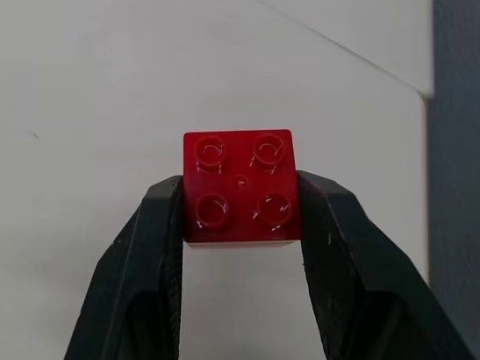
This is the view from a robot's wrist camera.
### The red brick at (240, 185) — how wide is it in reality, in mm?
30 mm

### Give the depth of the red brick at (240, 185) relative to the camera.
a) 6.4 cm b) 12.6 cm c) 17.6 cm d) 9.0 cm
d)

